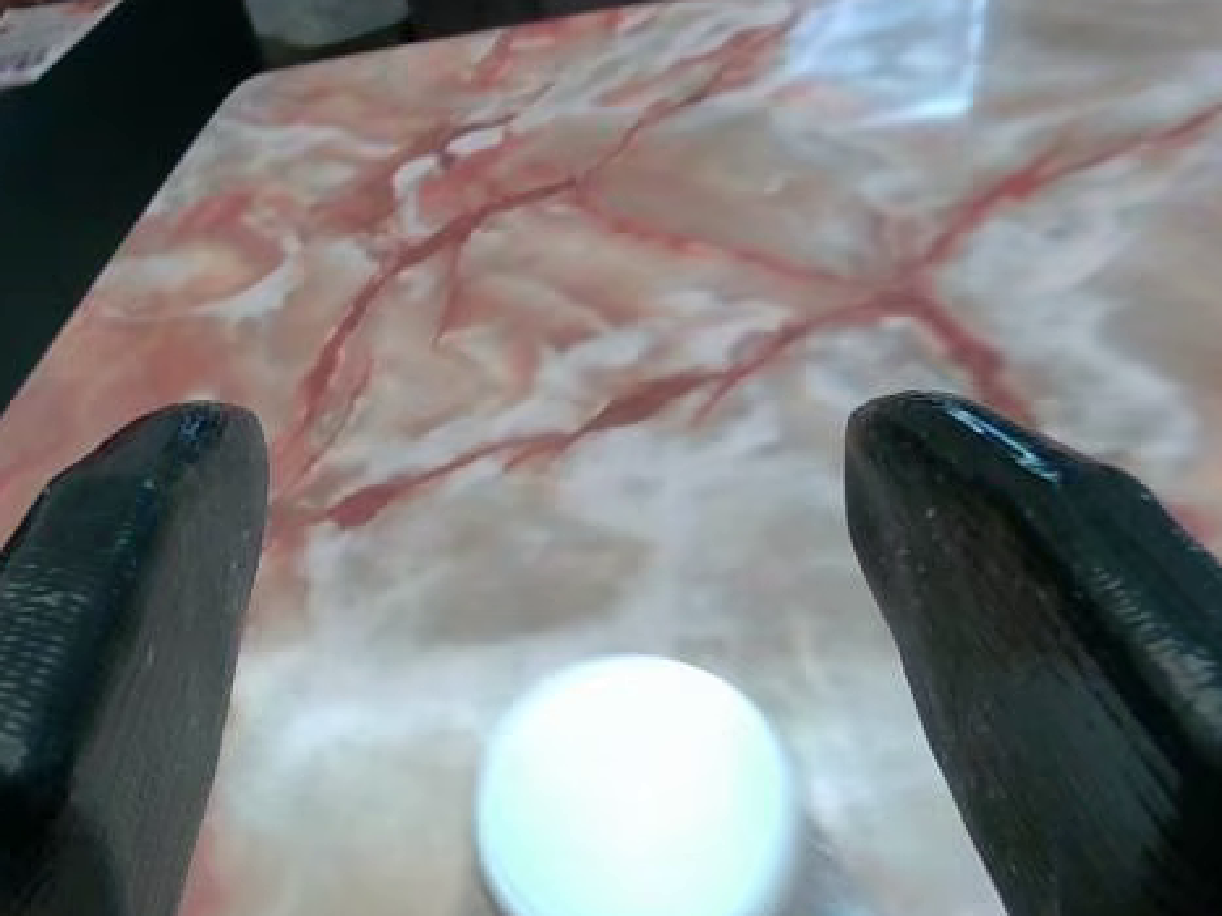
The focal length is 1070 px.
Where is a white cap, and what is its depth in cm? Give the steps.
Position in the image: (642, 836)
Endpoints: (477, 821), (804, 821)
Apparent size = 804 - 477 = 327 px
Actual size ~ 2.8 cm
Depth = focal length * actual size / apparent size = 1070 * 2.8 / 327 = 9.2 cm
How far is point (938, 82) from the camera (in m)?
0.447
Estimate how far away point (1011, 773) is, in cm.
7.7
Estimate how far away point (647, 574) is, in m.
0.282
